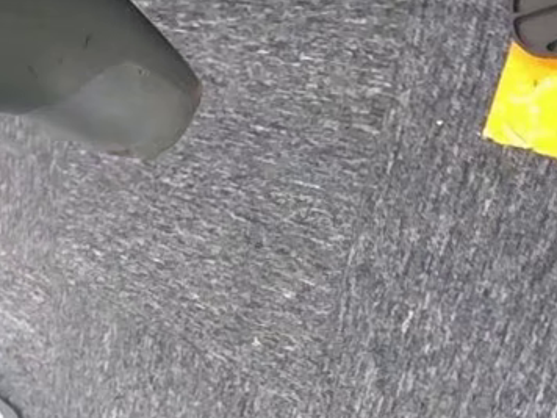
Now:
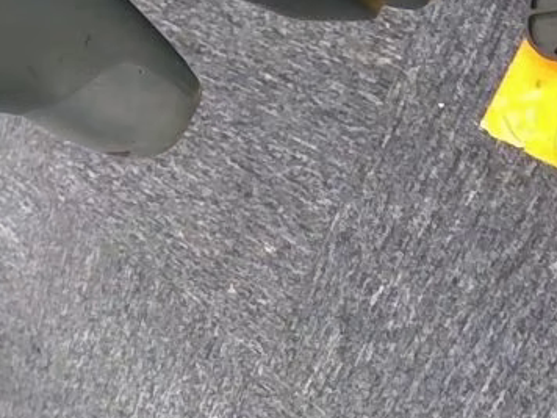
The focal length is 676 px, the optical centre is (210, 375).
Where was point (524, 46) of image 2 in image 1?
[514, 49]
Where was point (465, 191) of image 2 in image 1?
[480, 201]
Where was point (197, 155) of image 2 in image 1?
[201, 216]
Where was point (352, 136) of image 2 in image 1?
[354, 169]
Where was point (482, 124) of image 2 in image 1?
[485, 133]
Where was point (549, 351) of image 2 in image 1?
out of view
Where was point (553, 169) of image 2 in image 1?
out of view
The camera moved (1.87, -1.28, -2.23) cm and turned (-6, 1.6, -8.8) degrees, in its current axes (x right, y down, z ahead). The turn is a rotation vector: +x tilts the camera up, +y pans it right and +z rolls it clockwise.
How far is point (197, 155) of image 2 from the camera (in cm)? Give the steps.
In image 1: (201, 216)
Lens distortion: small
With the camera's turn undone = (201, 216) rotated by (6, -1.6, 8.8) degrees = (212, 138)
Parallax in y = 138 - 155 = -17 px
Pixels from centre = 138 - 375 = -237 px
Depth = (focal length * move down - pixels from centre * move ahead) / parallax = (676 * (-1.28) - (-237) * (-2.23)) / (-17) = (-865.28 - 528.51) / (-17) = -1393.79 / (-17) = 82.0 cm
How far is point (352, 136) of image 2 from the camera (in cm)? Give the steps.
In image 1: (354, 169)
Lens distortion: small
With the camera's turn undone = (354, 169) rotated by (6, -1.6, 8.8) degrees = (376, 115)
Parallax in x = 376 - 352 = 24 px
Pixels from centre = 376 - 210 = 166 px
Depth = (focal length * move right - pixels from centre * move ahead) / parallax = (676 * 1.87 - 166 * (-2.23)) / 24 = (1264.12 - (-370.18)) / 24 = 1634.3 / 24 = 68.1 cm
